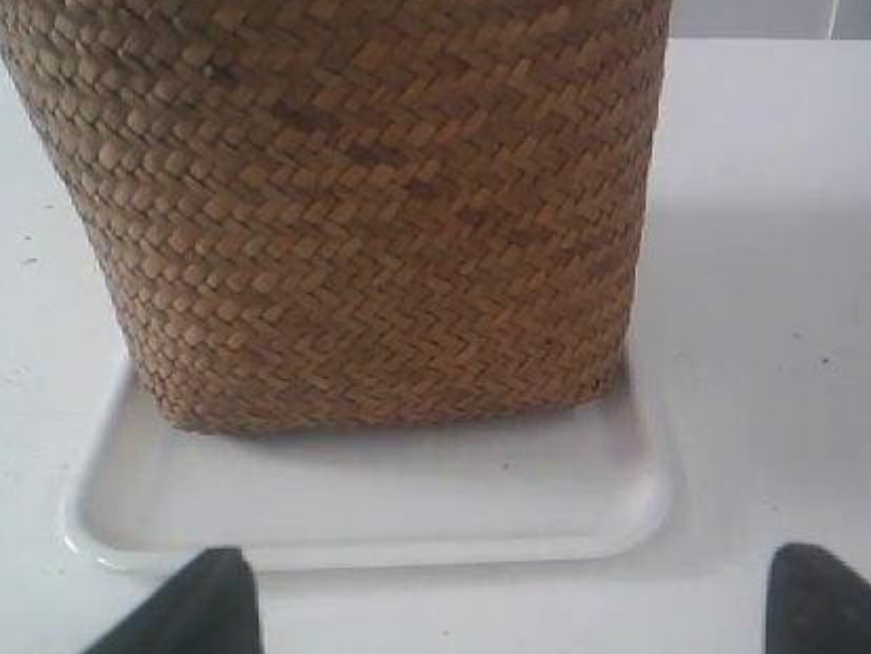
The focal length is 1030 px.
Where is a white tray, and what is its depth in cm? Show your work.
Position in the image: (381, 499)
Endpoints: (75, 472), (670, 452)
Apparent size = √((670 − 75)² + (472 − 452)²) = 595 px
Physical size ≈ 20.4 cm
Distance = focal length × physical size ÷ apparent size = 1030 × 20.4 ÷ 595 = 35.3 cm
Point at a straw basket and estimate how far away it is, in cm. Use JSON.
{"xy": [339, 165], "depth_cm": 27.9}
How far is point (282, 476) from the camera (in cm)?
35.9
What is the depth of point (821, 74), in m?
0.636
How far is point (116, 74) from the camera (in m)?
0.258
